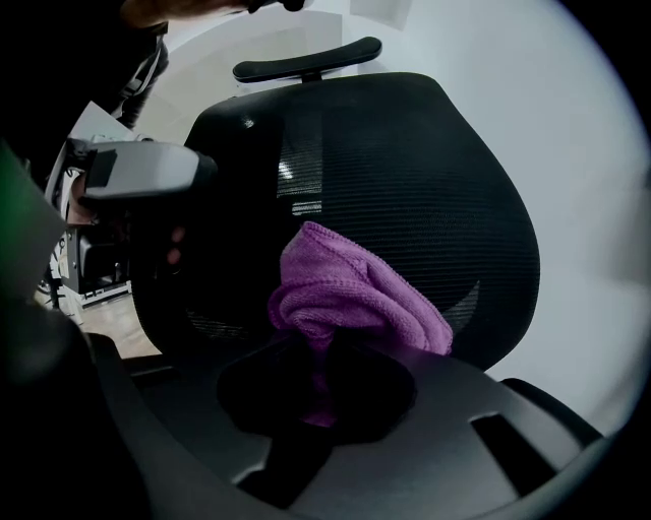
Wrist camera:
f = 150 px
The segment joining the spot at pixel (x=350, y=201) and the bunched purple cloth seen at (x=351, y=289) has a length of 7.2 cm.
From the viewpoint of this photo, the bunched purple cloth seen at (x=351, y=289) is 8.2 cm away.
The direct distance between the spot at pixel (x=371, y=226) and the spot at pixel (x=275, y=320) works out to 9.7 cm.
Measured from the camera, the farther of the spot at pixel (x=327, y=313) and the spot at pixel (x=371, y=226) is the spot at pixel (x=371, y=226).
Relative to the camera, the spot at pixel (x=435, y=254) sits at a depth of 10.1 cm.
